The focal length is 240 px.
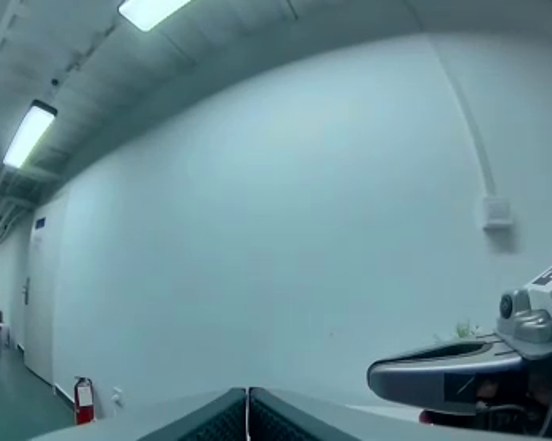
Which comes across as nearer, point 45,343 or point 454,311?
point 454,311

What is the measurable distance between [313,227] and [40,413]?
2.610m

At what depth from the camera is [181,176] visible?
125.0cm

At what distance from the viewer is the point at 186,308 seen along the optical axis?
997 mm

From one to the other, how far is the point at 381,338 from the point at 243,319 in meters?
0.506

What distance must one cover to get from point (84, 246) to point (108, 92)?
1321 millimetres

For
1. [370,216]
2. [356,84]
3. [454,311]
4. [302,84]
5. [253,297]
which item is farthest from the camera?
[302,84]

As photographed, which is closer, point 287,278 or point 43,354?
point 287,278

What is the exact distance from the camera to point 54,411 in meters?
1.121

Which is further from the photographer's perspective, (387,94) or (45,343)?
(45,343)

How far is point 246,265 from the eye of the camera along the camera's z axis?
93.5 centimetres

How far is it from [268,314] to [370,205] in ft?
1.735

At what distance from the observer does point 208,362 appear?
0.874 meters

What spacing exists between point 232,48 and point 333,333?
1.699m

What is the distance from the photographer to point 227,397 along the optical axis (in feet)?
0.268

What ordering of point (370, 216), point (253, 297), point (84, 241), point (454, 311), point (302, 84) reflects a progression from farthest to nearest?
point (84, 241) → point (302, 84) → point (253, 297) → point (370, 216) → point (454, 311)

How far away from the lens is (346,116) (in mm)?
951

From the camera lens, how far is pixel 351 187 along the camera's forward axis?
2.815 feet

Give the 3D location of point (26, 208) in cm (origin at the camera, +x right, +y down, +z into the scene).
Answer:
(-390.5, -40.6, 269.9)

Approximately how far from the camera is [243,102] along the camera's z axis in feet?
3.981

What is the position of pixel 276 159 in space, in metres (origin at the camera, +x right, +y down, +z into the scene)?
(0.005, -0.257, 1.024)

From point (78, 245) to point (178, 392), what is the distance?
157.8cm

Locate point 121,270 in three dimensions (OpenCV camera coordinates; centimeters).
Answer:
(-95.9, 28.2, 128.7)
